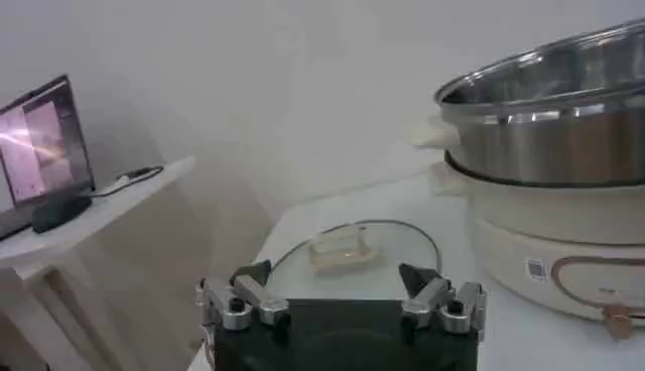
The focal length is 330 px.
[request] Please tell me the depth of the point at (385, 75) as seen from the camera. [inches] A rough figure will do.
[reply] 27
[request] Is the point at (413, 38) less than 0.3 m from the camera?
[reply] no
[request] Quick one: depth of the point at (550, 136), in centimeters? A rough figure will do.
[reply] 25
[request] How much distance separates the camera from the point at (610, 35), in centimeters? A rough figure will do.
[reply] 39
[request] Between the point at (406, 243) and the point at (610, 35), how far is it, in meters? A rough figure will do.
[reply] 0.37
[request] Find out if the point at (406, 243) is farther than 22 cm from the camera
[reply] yes
